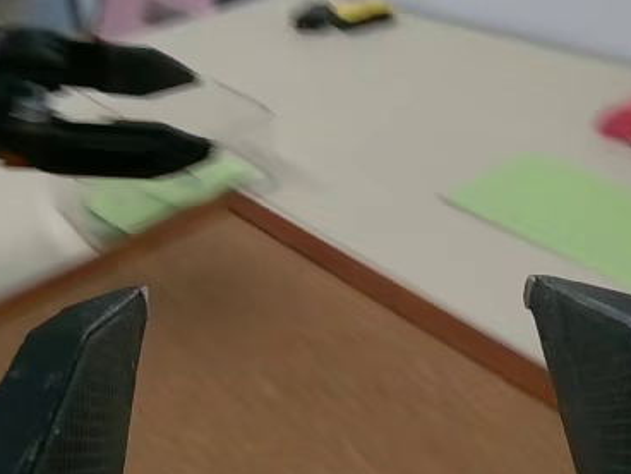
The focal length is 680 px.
Range to the point at (x=472, y=217)?
A: 750 millimeters B: 446 millimeters
-> B
What's the distance to the point at (x=520, y=249) from the camera position?
A: 413 millimeters B: 229 millimeters
-> A
For the point at (x=594, y=263) and the point at (x=81, y=59), whose distance to the camera is larger?
A: the point at (x=594, y=263) B: the point at (x=81, y=59)
-> A
If I'm looking through this camera, how far away is the point at (x=438, y=385)?
A: 539 millimeters B: 313 millimeters C: 926 millimeters D: 1592 millimeters
-> B
